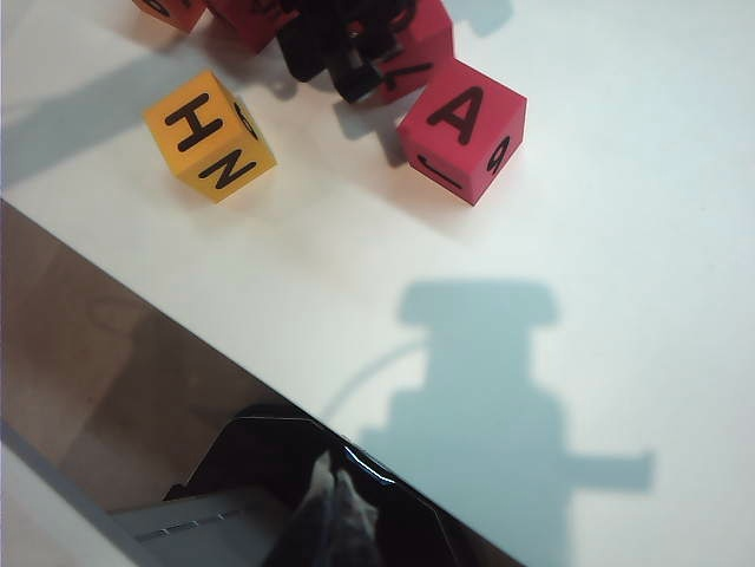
For a straight-on approach to the orange block near x=179, y=20, what lateral and vertical repositioning does the gripper need first? In centimeters, please. left by 14.3; up by 4.0
Is the yellow block near x=208, y=136 left or right of the gripper, and by how much? In centimeters, please. left by 10.0
How far left/right must the TCP travel to sit in line with the pink block near x=463, y=130? In centimeters, please. right by 4.6
Tell me the distance from the viewpoint to the yellow block near x=208, y=136. In centimeters, please. 31.6
Measured only along the gripper's pointing direction, how far away from the fingertips is the orange block near x=179, y=20? In centimeters, please. 35.7
